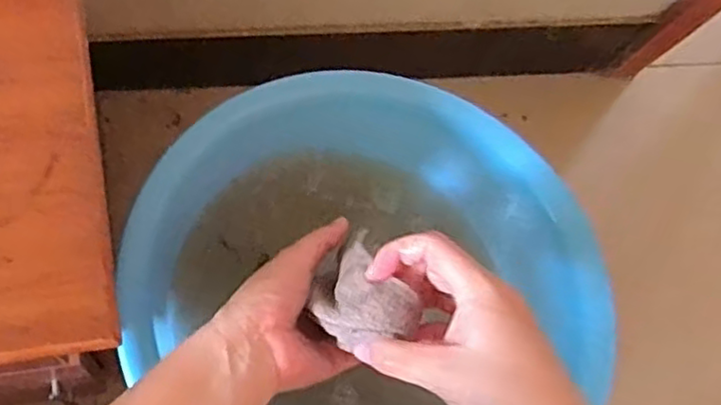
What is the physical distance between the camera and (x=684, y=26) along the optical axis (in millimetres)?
1012

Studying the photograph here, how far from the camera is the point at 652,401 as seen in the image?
1125 millimetres

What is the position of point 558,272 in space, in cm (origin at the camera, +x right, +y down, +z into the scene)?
(14.2, 5.4, 55.7)

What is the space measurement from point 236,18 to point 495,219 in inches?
17.26

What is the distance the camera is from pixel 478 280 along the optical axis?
1.187 ft

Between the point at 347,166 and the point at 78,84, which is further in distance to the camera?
the point at 347,166

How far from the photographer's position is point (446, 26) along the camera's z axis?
964 millimetres

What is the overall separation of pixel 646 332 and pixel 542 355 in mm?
859

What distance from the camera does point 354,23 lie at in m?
0.925

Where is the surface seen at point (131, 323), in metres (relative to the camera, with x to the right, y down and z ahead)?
(-0.159, 0.084, 0.445)

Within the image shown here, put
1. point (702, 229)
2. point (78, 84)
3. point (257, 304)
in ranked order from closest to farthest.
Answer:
point (78, 84) < point (257, 304) < point (702, 229)

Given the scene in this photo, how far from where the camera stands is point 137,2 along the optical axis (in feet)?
2.450

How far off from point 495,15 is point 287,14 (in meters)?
0.279

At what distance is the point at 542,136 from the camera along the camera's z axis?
109.4 cm

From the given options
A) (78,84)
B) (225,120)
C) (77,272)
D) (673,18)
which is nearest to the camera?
(77,272)

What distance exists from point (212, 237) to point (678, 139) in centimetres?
88.6

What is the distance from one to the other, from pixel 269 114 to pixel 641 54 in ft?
2.296

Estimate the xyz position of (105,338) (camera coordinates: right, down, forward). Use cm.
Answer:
(-12.6, 6.8, 31.4)

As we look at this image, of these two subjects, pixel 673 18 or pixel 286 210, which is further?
pixel 673 18

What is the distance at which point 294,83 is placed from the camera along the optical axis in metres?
0.549

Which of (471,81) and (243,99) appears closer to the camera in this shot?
(243,99)

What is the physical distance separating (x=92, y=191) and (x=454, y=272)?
0.194 m

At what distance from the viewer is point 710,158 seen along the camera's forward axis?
1.180 m
